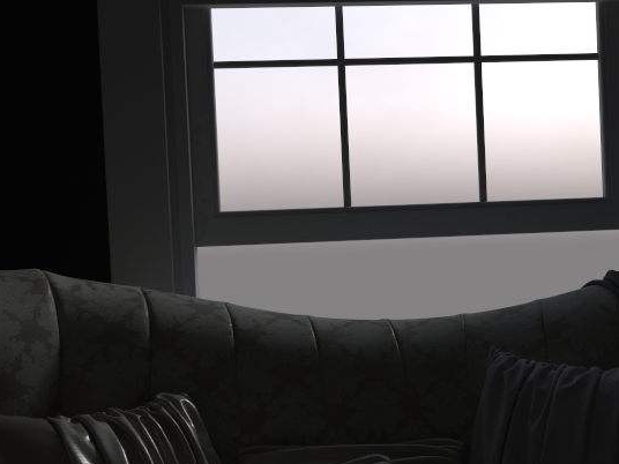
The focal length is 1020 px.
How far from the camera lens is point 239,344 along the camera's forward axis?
8.41 feet

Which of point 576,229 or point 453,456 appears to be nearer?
point 453,456

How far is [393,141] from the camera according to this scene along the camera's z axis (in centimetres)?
320

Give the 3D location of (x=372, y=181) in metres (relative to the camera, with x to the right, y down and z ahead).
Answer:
(0.20, -0.16, 3.20)

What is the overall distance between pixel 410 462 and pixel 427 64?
4.50 feet

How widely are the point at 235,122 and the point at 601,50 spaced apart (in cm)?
117

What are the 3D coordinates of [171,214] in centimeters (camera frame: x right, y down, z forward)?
(-41, -5, 312)

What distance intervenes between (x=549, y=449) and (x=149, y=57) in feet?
5.47

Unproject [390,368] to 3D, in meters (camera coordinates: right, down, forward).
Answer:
(0.20, 0.34, 2.56)

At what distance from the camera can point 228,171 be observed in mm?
3200

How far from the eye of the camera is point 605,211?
10.4 feet

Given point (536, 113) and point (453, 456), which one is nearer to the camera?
point (453, 456)

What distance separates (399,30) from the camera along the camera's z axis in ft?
10.5

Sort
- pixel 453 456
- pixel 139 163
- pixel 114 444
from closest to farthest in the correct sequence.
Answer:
pixel 114 444, pixel 453 456, pixel 139 163

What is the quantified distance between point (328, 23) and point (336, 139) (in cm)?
36

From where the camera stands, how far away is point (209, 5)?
3140mm

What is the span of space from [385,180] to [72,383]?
121cm

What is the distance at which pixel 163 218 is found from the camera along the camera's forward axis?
3.09 metres

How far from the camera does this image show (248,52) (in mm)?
3210

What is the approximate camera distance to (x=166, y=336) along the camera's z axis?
8.32 ft

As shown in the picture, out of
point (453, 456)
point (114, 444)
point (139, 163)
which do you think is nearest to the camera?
point (114, 444)

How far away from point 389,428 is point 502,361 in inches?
12.9

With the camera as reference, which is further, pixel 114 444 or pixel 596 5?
pixel 596 5
